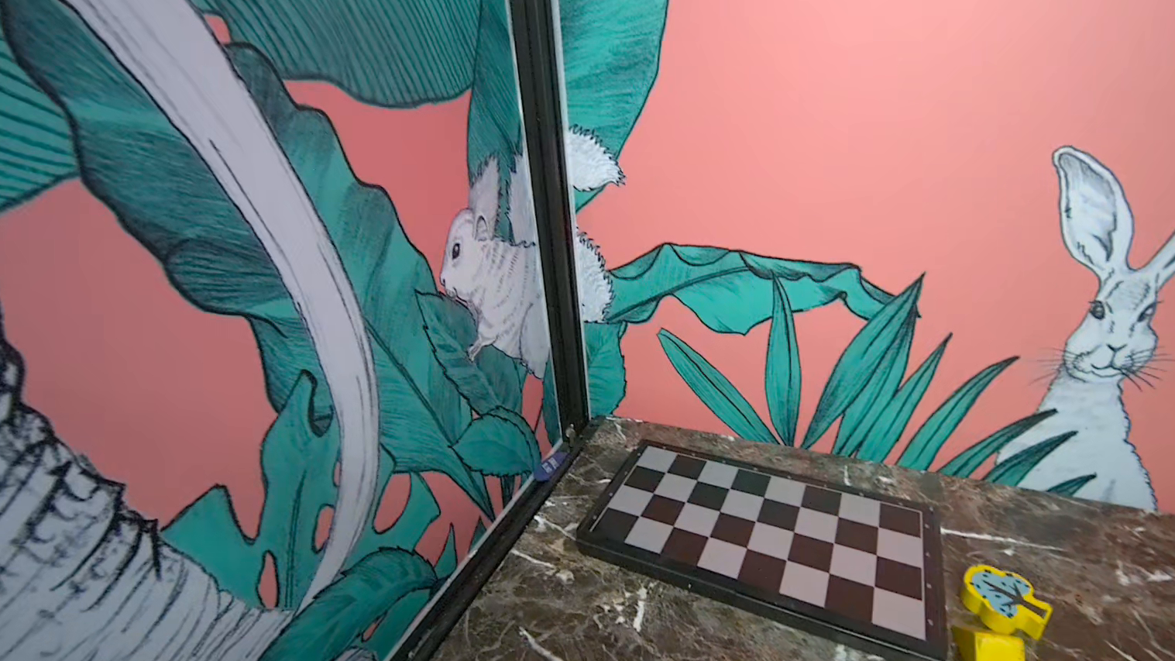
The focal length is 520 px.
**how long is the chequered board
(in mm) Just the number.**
267

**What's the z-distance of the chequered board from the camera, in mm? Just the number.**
421

